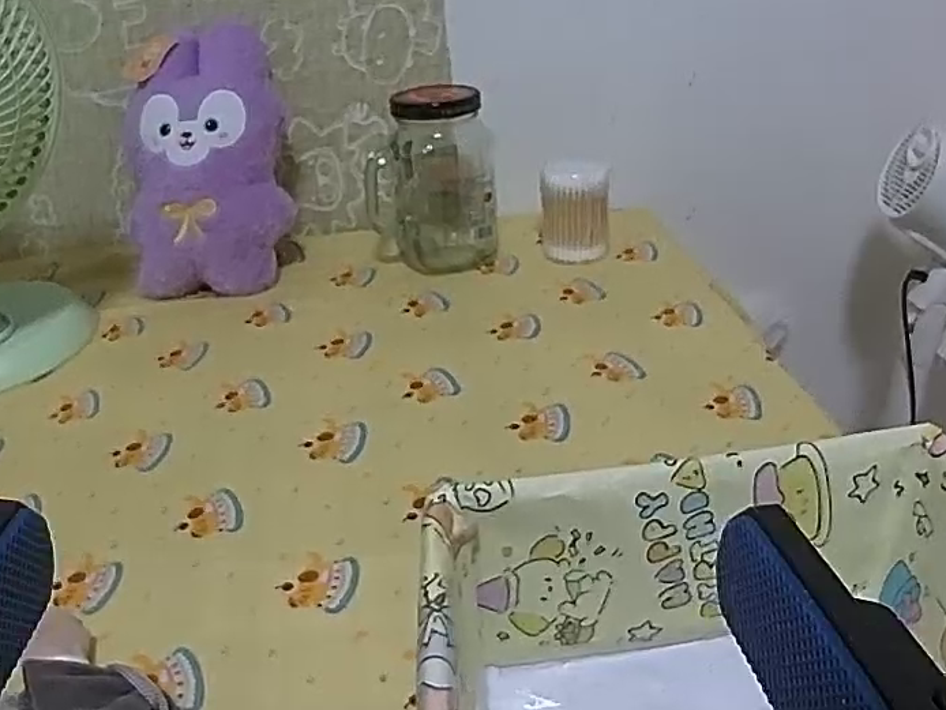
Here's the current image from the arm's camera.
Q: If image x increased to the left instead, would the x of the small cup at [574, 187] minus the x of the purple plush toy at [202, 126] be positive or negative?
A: Negative
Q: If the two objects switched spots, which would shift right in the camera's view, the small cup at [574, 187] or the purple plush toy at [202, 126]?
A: The purple plush toy
